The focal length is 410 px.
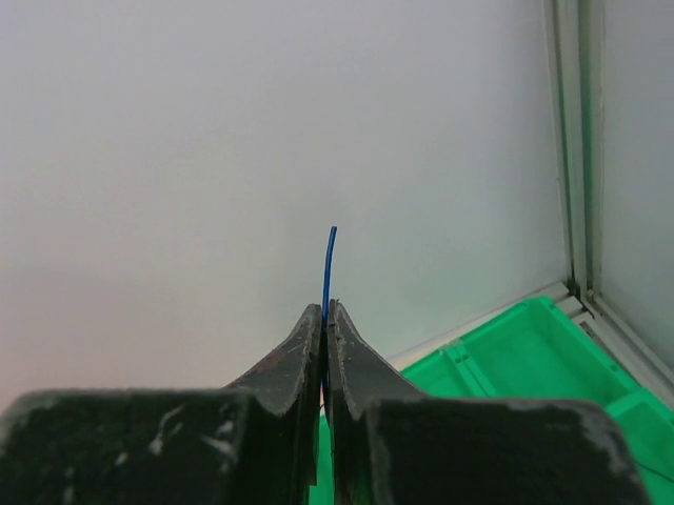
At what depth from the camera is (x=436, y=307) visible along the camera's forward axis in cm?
56.7

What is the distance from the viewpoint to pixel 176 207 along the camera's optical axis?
398mm

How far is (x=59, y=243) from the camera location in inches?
15.67

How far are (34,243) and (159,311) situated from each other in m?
0.143

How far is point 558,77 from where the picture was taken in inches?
14.94

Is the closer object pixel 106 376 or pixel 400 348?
pixel 106 376

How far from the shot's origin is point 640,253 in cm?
43.6

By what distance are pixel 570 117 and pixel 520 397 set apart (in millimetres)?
318

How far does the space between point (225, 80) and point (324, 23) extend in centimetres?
9.1

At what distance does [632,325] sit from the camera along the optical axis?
0.528 m

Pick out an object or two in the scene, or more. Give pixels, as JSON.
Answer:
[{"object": "single thin blue cable", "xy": [329, 264]}]

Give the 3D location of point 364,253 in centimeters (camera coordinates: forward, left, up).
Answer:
(48.0, -3.2, 0.3)

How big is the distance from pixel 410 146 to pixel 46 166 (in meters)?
0.327

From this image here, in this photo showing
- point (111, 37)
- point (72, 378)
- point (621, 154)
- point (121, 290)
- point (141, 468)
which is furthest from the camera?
point (72, 378)

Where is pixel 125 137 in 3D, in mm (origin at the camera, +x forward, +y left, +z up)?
(347, 179, 101)

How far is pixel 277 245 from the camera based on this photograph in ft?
1.475

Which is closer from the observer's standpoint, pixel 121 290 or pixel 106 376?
pixel 121 290

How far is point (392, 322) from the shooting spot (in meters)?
0.568
